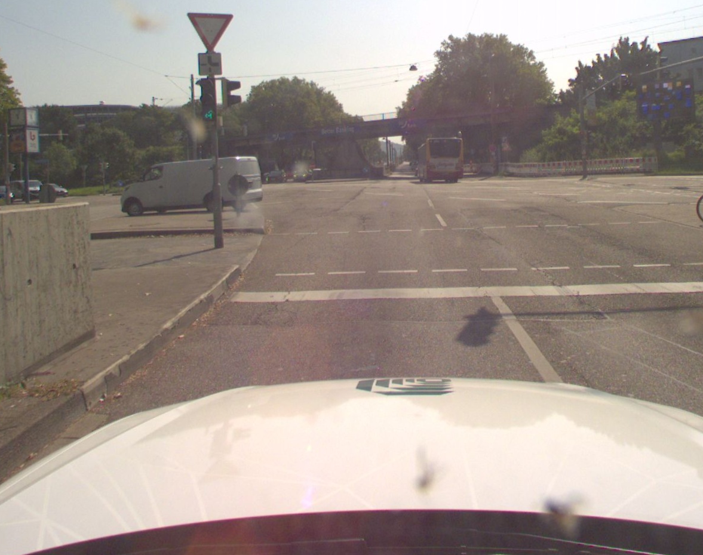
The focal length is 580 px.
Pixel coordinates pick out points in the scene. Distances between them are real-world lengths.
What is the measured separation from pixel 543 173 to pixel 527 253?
3586 centimetres

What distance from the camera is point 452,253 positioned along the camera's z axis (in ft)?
30.6

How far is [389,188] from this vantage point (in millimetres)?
30874

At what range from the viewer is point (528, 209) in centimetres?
1693

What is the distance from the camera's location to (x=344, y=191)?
2966cm

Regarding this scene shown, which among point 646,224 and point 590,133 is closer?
point 646,224

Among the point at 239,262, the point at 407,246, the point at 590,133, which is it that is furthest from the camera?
the point at 590,133

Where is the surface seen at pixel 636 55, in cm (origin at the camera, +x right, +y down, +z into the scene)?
(3338, -2515, 6181)

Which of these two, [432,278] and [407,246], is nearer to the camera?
[432,278]

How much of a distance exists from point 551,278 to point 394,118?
59.9 meters

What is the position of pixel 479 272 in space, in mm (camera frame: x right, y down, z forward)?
(1739, -73, 7818)

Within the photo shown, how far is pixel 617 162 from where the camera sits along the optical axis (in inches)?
1508

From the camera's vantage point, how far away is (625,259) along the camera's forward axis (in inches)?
327

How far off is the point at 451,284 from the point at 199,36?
22.7 ft

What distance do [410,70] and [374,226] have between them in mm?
26674

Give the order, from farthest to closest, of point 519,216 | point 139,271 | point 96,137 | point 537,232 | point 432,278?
1. point 96,137
2. point 519,216
3. point 537,232
4. point 139,271
5. point 432,278

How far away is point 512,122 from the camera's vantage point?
54619 mm

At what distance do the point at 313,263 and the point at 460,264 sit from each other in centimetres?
224

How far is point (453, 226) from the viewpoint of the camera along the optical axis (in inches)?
531

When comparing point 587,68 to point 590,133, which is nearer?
point 590,133

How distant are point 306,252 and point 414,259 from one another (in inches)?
87.2

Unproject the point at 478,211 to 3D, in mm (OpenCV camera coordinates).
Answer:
(3809, -1902, 16901)

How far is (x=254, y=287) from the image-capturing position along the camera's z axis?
24.6 feet
